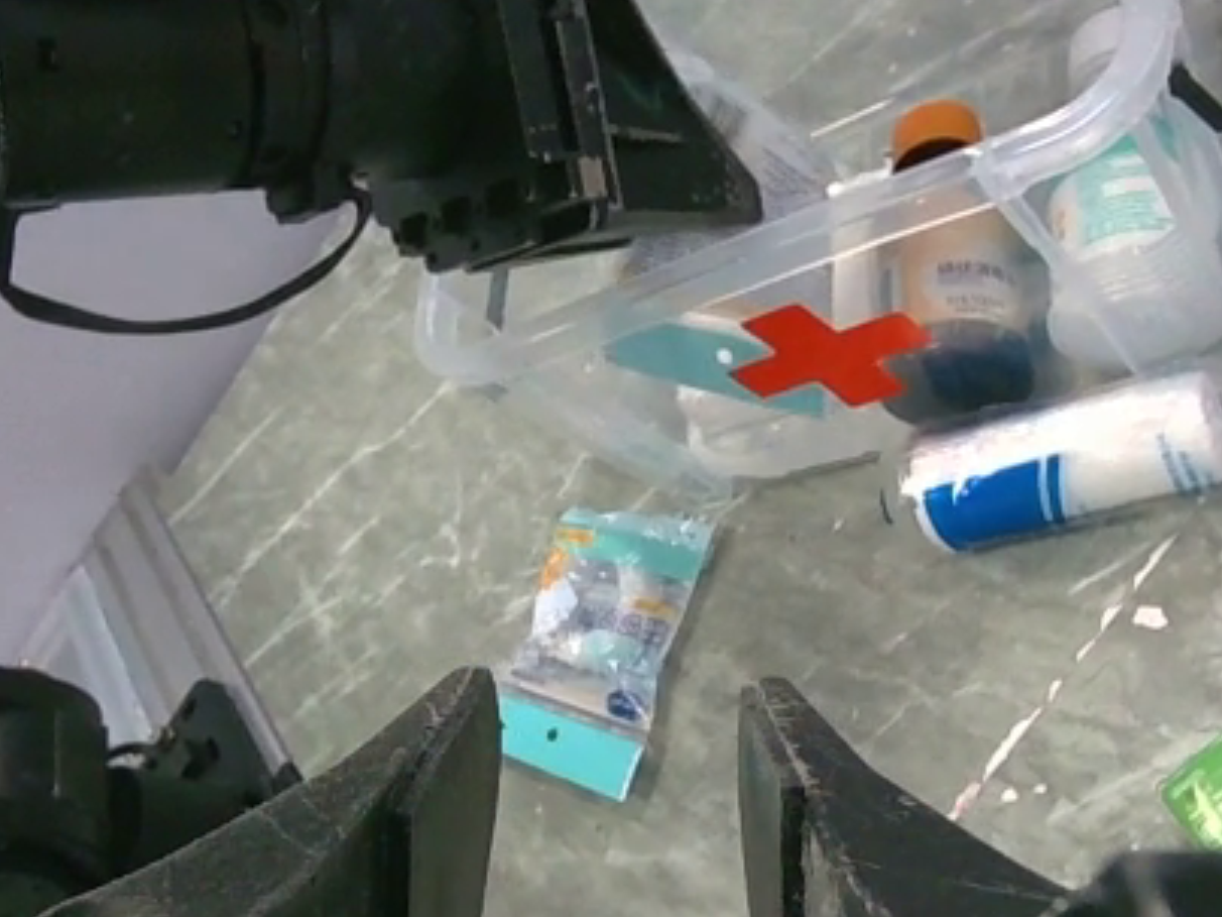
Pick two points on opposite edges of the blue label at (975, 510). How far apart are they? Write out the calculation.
Physical span ≈ 3.7 cm
Endpoints: (927, 522), (1060, 489)
Span in the image = √((1060 - 927)² + (522 - 489)²) = 137 px
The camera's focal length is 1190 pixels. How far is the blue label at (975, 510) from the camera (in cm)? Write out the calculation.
Distance = focal length × physical span / span in the image = 1190 × 3.7 / 137 = 32.1 cm
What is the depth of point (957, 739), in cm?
33.5
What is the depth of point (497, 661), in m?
0.464
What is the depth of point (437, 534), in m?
0.515
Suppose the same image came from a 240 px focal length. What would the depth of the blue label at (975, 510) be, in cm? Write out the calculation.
Distance = focal length × physical span / span in the image = 240 × 3.7 / 137 = 6.5 cm
